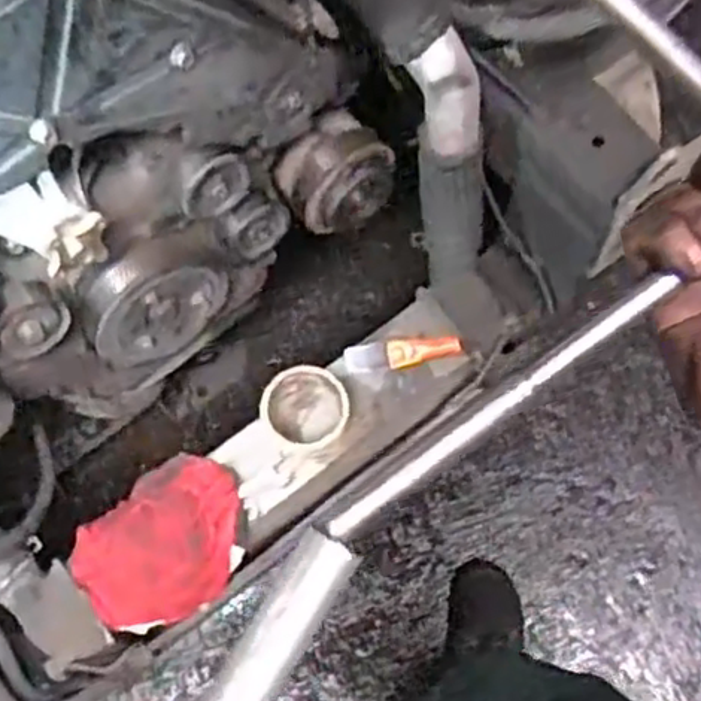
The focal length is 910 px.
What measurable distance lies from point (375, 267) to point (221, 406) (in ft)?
1.162

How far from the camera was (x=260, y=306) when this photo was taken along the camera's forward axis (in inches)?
60.82

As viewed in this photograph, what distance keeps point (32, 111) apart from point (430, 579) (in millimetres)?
998

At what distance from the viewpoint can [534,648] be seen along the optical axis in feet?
4.619

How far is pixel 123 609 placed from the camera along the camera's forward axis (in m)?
0.902

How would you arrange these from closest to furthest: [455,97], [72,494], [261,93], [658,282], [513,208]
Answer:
[658,282] < [261,93] < [455,97] < [513,208] < [72,494]

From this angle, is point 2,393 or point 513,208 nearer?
point 2,393

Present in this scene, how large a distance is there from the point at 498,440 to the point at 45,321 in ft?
2.718

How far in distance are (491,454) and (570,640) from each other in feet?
1.044

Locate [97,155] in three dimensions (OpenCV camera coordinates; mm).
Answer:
(-223, -170, 825)

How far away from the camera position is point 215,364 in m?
1.532

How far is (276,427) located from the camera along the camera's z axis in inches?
38.28

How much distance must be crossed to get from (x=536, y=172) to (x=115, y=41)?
55.8 centimetres

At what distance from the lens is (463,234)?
102.0 cm

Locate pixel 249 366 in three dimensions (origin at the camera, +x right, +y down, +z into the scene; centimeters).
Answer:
(-17.0, 3.0, 154.9)

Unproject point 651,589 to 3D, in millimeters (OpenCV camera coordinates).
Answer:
(476, 380, 1411)

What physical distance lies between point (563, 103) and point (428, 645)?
824mm

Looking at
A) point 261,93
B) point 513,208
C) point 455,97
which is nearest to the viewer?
point 261,93

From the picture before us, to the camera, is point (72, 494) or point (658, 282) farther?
point (72, 494)

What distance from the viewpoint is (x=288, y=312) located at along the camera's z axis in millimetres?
1564

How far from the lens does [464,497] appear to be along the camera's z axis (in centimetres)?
144.3

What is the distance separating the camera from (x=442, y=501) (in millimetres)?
1443
